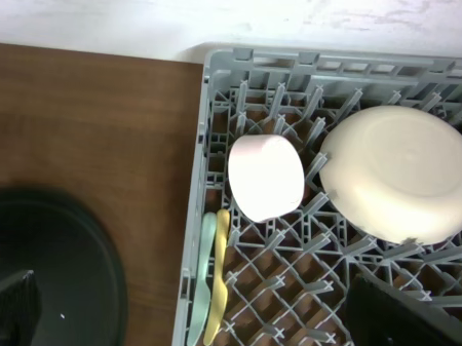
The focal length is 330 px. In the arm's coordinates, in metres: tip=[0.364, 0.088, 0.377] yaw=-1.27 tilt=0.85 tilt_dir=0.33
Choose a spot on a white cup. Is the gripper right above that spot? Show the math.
White cup: at (265, 168)
Going straight down, the gripper lands at: (203, 311)
Error right in the image ≈ 0.077 m
Error up in the image ≈ 0.159 m
Image right, in the arm's axes = (cos(yaw), sin(yaw)) = (cos(-1.27), sin(-1.27)) = (0.296, -0.955)
Image up, in the arm's axes = (-sin(yaw), cos(yaw)) = (0.955, 0.296)
Move = error right × image right + error up × image up = 0.077 × (0.296, -0.955) + 0.159 × (0.955, 0.296) = (0.175, -0.026) m
Target = tip + move = (0.364, 0.088) + (0.175, -0.026) = (0.539, 0.062) m
Length of the move = √(0.175² + (-0.026)²) = 0.177 m
Lined up (within 0.02 m)? 0.177 ≥ 0.02, so no
